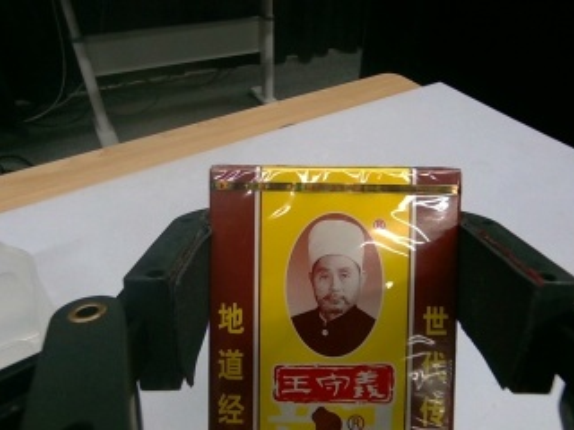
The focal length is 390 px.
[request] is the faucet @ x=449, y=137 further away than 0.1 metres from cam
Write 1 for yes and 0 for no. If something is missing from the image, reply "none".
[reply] none
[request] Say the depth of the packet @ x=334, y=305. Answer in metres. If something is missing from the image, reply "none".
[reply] 0.08 metres.
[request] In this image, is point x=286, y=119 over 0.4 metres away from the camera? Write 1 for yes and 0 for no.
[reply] 1
